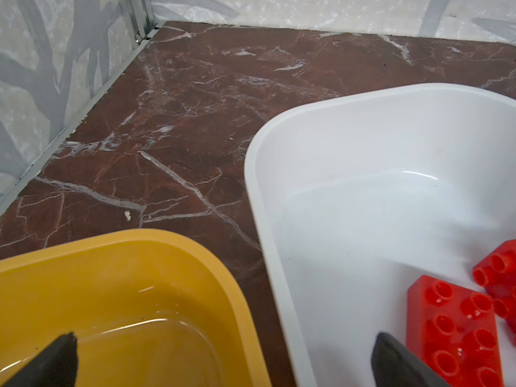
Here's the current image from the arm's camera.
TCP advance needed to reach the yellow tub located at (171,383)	1.2 inches
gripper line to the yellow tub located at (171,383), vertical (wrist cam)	Down 2.5 inches
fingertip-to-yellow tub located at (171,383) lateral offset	Left 1.0 inches
